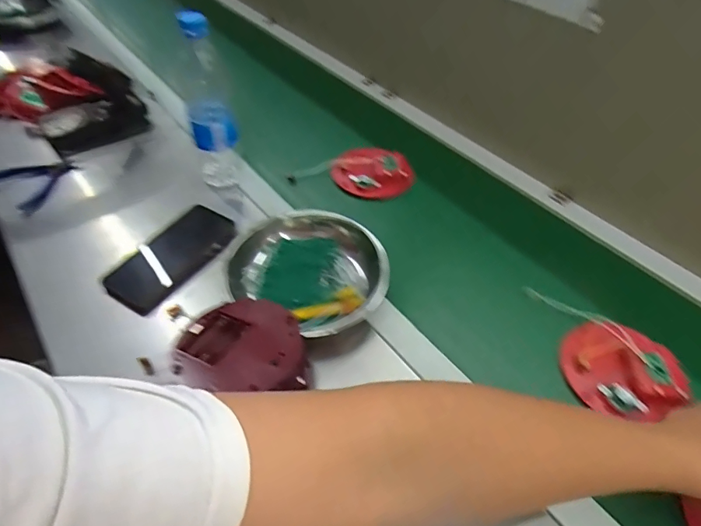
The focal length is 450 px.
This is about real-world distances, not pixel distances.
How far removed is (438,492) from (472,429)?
40 mm

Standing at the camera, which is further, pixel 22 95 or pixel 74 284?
pixel 74 284

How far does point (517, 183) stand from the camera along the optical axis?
26.82 inches

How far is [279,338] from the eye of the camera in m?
0.436

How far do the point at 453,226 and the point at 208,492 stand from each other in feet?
1.805

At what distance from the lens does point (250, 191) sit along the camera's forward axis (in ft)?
2.282

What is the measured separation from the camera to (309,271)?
54.7 cm

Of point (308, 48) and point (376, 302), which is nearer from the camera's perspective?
point (376, 302)

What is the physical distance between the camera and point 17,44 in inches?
43.76

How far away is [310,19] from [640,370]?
0.958 metres

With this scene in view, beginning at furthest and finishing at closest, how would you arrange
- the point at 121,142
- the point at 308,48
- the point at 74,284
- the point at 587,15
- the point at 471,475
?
1. the point at 74,284
2. the point at 308,48
3. the point at 121,142
4. the point at 587,15
5. the point at 471,475

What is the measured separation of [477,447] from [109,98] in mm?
845

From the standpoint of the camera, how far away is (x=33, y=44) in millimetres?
1121

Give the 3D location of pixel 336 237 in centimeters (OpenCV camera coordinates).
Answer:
(-1.8, -3.2, 55.9)

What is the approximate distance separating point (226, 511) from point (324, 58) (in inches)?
38.88

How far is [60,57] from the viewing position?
71.2cm

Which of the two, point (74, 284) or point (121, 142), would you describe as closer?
point (121, 142)

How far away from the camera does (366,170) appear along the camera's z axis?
686 mm

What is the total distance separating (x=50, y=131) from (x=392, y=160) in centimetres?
59.9

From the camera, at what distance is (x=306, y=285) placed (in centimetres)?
53.7

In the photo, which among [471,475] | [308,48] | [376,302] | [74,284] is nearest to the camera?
[471,475]

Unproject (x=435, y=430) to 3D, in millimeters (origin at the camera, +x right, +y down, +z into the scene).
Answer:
(48, 95, 254)

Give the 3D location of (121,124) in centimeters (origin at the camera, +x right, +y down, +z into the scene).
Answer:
(-42.1, -25.4, 82.0)
